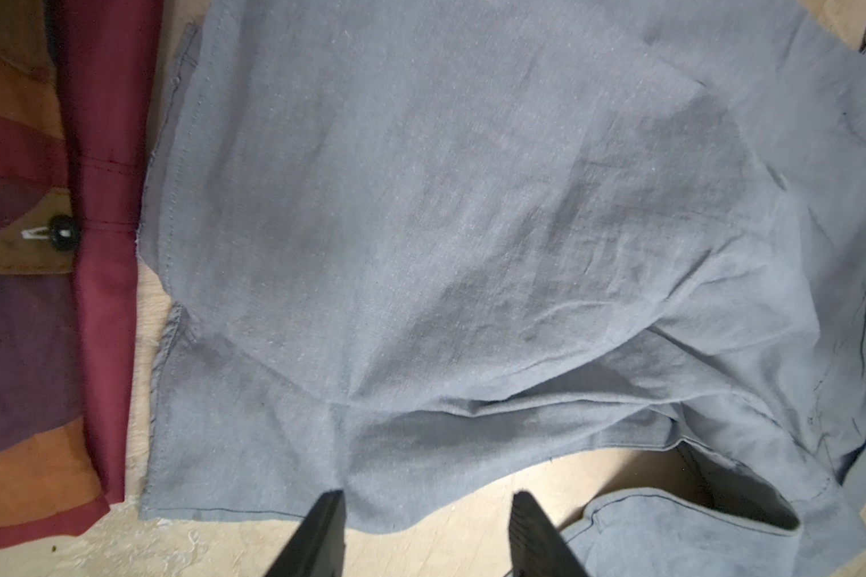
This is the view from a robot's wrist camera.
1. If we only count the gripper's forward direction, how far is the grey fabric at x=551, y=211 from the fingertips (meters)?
0.146 meters
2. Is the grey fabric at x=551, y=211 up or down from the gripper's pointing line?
up
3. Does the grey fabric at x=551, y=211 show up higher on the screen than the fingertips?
yes
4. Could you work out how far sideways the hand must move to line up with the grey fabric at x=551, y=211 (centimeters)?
right 7.2 centimeters
